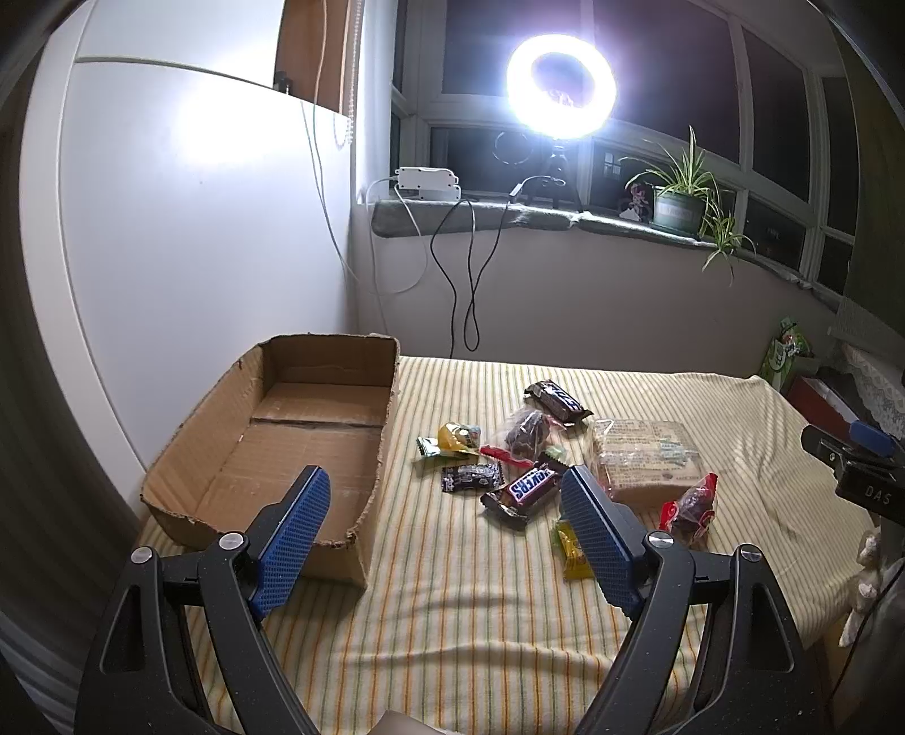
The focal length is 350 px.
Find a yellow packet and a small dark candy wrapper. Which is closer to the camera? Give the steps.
Yellow packet: pixel (573, 557), depth ≈ 20.3 cm
Small dark candy wrapper: pixel (473, 478), depth ≈ 27.6 cm
Comparison: 20.3 < 27.6
Closer to the camera: yellow packet
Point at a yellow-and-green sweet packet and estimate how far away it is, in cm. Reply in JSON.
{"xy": [453, 441], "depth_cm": 30.1}
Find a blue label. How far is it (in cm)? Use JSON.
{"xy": [557, 401], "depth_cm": 35.6}
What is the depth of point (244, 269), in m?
0.355
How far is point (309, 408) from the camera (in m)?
0.349
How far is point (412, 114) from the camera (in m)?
1.088
